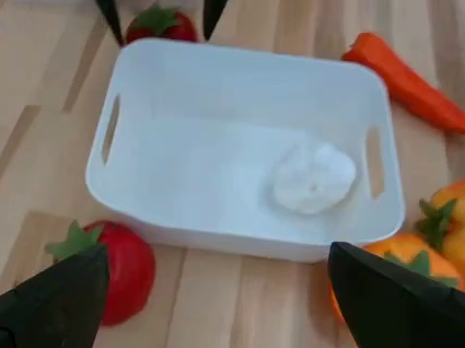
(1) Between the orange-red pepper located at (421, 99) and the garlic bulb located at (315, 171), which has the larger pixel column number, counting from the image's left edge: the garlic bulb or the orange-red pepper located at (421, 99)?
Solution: the orange-red pepper
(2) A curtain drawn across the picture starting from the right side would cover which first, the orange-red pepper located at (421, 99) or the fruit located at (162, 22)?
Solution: the orange-red pepper
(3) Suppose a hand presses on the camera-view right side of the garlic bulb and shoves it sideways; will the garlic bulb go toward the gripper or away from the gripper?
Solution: toward the gripper
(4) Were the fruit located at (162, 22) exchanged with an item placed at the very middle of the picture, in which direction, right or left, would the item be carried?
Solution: left
